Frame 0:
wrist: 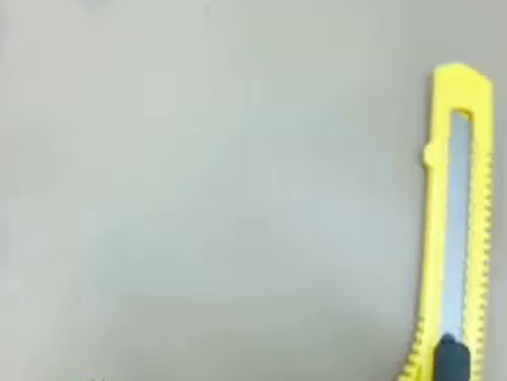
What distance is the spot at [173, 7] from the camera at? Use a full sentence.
In this image, the depth of the spot at [173, 7] is roughly 10.1 inches.
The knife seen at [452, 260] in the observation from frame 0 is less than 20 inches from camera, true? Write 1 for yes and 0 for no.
1
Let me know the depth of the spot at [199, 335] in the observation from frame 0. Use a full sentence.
The distance between the camera and the spot at [199, 335] in the observation from frame 0 comes out to 9.5 inches.
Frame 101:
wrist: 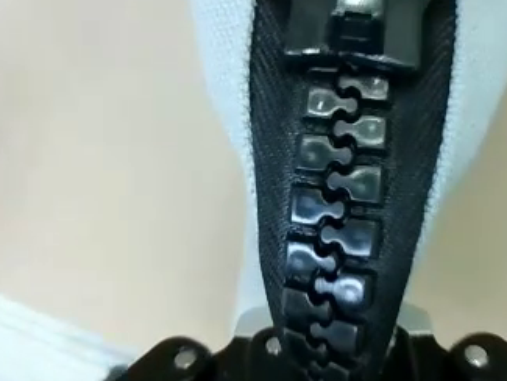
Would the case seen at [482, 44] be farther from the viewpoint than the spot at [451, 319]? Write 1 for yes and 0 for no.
0
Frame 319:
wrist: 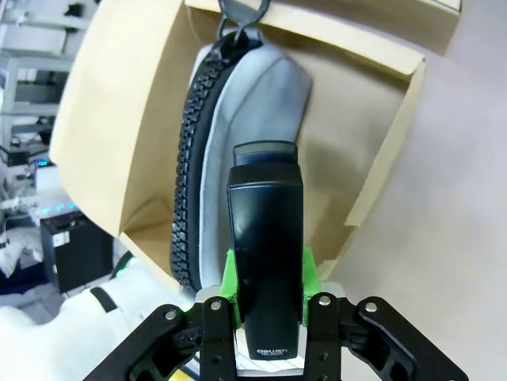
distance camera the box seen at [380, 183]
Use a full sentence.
The distance between the lens and the box seen at [380, 183] is 6.4 inches.
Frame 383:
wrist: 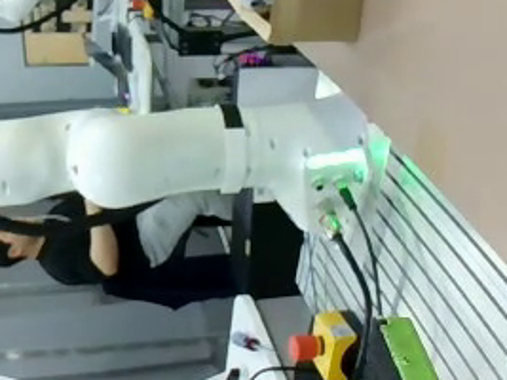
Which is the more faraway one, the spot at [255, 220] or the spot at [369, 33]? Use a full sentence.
Checking the spot at [255, 220] against the spot at [369, 33], the farther from the camera turns out to be the spot at [255, 220].
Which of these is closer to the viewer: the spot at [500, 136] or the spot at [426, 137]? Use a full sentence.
The nearer to the camera, of the spot at [500, 136] and the spot at [426, 137], is the spot at [500, 136].
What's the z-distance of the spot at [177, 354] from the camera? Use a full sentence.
The z-distance from the camera to the spot at [177, 354] is 146.6 inches.
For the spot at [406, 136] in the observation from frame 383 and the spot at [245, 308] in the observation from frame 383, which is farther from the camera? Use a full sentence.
Out of the spot at [406, 136] in the observation from frame 383 and the spot at [245, 308] in the observation from frame 383, the one further from the camera is the spot at [245, 308] in the observation from frame 383.
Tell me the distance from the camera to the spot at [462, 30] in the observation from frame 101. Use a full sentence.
The camera is separated from the spot at [462, 30] in the observation from frame 101 by 3.4 inches.
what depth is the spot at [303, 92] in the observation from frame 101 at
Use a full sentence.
The range from the camera to the spot at [303, 92] in the observation from frame 101 is 3.3 inches.
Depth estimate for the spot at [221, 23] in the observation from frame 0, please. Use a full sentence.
Along the camera's viewing axis, the spot at [221, 23] in the observation from frame 0 is 10.1 inches out.
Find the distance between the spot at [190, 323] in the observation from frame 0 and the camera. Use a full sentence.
The depth of the spot at [190, 323] in the observation from frame 0 is 9.5 inches.
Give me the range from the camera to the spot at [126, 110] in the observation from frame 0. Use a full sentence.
The picture puts the spot at [126, 110] in the observation from frame 0 at a depth of 9.8 inches.
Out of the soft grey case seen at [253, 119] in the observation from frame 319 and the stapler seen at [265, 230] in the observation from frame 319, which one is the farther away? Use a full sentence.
Of the soft grey case seen at [253, 119] in the observation from frame 319 and the stapler seen at [265, 230] in the observation from frame 319, the one with the larger depth is the soft grey case.
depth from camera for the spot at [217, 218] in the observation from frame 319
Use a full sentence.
The distance from the camera to the spot at [217, 218] in the observation from frame 319 is 7.9 inches.
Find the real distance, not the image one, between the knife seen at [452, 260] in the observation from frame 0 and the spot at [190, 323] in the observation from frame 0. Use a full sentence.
The distance separating the knife seen at [452, 260] in the observation from frame 0 and the spot at [190, 323] in the observation from frame 0 is roughly 3.8 inches.
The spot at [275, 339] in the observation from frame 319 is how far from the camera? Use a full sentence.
The camera depth at the spot at [275, 339] in the observation from frame 319 is 4.9 inches.
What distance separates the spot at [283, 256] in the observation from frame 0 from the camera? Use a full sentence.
The spot at [283, 256] in the observation from frame 0 has a depth from the camera of 9.8 inches.
